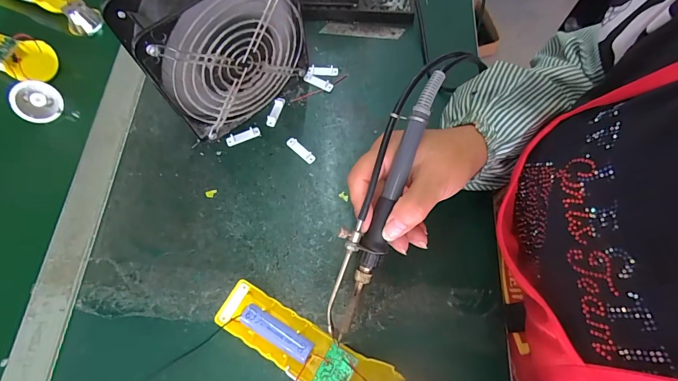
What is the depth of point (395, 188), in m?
0.24
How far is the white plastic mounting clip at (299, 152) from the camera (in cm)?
37.7
